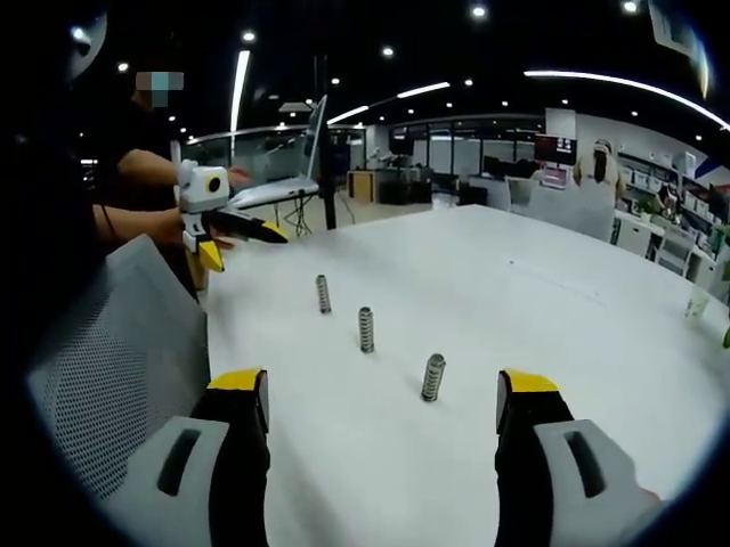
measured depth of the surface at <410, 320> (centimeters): 32
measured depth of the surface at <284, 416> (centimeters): 19
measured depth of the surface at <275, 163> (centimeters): 464
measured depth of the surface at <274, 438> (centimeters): 16
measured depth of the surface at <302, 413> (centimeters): 19
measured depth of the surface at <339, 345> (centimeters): 28
